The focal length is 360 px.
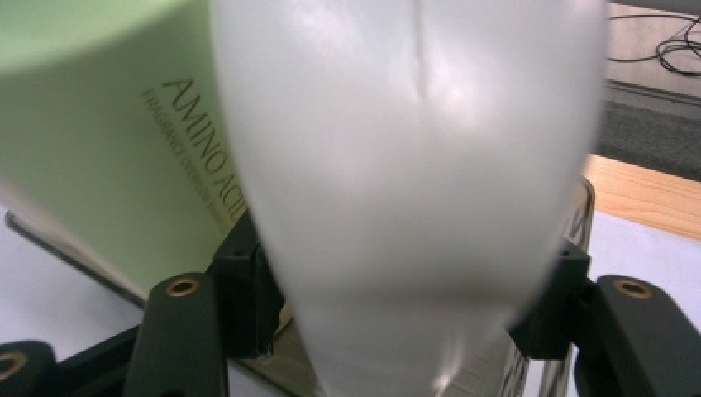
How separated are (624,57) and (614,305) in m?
1.844

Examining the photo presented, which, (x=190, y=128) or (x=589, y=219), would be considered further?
(x=589, y=219)

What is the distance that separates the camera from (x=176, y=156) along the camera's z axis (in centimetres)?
9.7

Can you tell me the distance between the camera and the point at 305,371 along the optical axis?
0.201 metres

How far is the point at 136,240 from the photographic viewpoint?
112 millimetres

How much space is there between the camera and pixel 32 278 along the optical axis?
0.245 metres

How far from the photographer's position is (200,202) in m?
0.112

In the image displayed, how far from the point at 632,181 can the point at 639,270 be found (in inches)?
4.05

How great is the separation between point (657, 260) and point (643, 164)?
1.144m

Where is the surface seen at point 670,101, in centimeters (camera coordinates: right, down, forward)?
(114.3, -34.3, 127.2)

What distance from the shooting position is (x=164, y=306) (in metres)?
0.061

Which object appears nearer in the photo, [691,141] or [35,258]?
[35,258]

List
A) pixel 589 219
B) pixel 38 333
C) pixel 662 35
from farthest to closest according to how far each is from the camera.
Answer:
pixel 662 35, pixel 38 333, pixel 589 219

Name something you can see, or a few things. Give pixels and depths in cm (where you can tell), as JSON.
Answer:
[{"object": "green bottle", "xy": [106, 124], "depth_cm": 8.3}, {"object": "white bottle", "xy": [414, 149]}]

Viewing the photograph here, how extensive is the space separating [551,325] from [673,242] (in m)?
0.239

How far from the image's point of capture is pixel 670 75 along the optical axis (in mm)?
1356

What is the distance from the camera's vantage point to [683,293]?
217 mm

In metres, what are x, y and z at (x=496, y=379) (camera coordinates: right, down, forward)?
(0.079, 0.097, 0.191)
